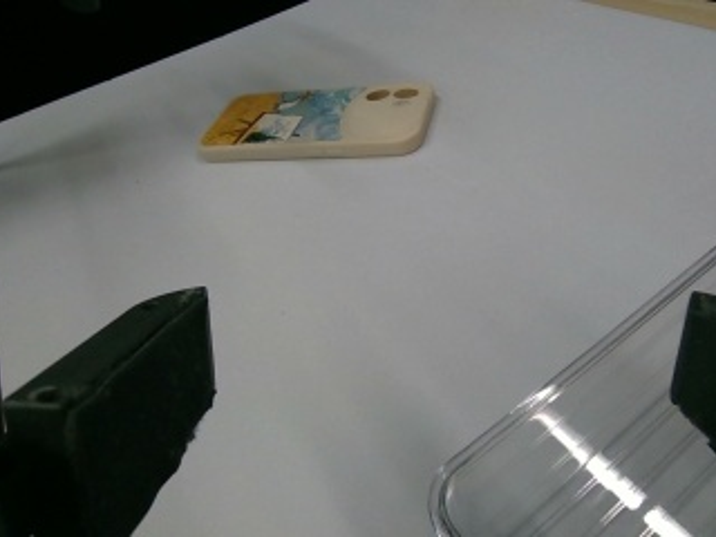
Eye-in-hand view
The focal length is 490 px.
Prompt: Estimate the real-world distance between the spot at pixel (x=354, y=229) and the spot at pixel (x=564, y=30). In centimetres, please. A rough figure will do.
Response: ~25 cm

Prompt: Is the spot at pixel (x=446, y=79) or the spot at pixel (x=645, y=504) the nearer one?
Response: the spot at pixel (x=645, y=504)

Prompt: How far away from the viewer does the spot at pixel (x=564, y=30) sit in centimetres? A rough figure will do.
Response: ~37 cm

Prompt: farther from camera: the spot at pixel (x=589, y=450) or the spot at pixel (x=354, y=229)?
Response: the spot at pixel (x=354, y=229)

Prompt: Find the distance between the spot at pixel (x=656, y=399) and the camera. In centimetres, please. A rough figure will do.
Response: ~17 cm

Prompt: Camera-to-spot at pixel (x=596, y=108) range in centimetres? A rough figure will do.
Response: ~29 cm

